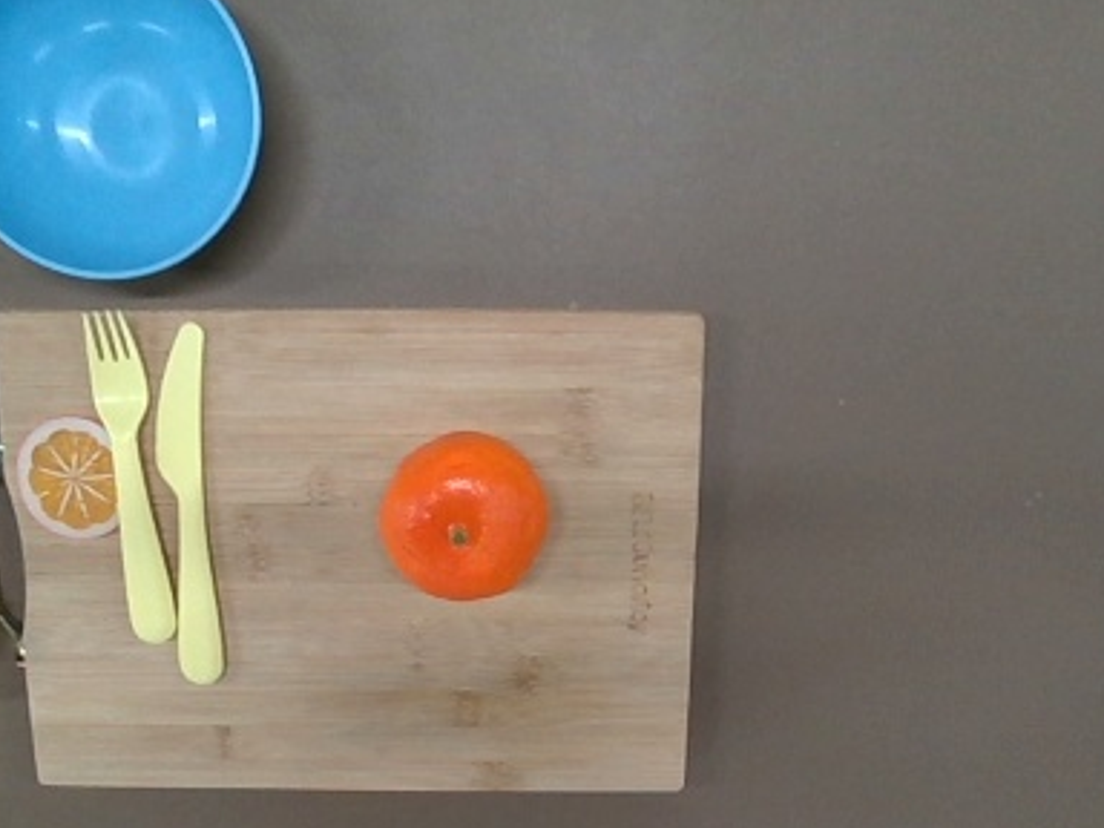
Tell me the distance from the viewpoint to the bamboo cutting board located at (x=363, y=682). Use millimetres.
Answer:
Measured from the camera, the bamboo cutting board located at (x=363, y=682) is 551 millimetres away.
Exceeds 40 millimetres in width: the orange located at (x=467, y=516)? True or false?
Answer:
True.
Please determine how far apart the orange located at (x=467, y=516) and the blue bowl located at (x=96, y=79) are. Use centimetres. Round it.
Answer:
The Euclidean distance from the orange located at (x=467, y=516) to the blue bowl located at (x=96, y=79) measures 25 centimetres.
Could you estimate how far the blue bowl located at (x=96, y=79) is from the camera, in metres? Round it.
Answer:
Measured from the camera, the blue bowl located at (x=96, y=79) is 0.49 metres away.
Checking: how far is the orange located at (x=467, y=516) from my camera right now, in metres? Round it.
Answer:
The camera sees the orange located at (x=467, y=516) at a depth of 0.47 metres.
